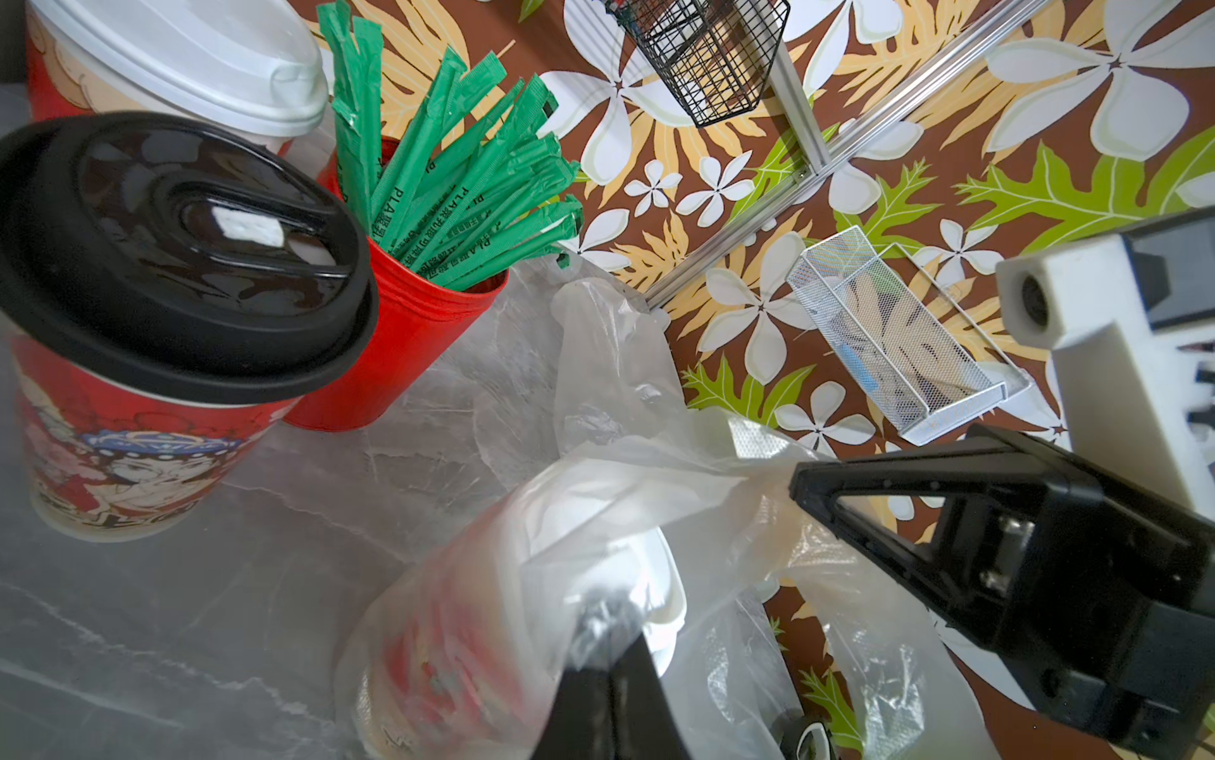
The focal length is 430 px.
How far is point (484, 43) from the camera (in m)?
0.477
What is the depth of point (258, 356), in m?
0.117
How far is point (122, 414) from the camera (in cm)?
12.0
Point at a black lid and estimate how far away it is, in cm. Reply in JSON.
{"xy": [162, 228], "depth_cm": 10.7}
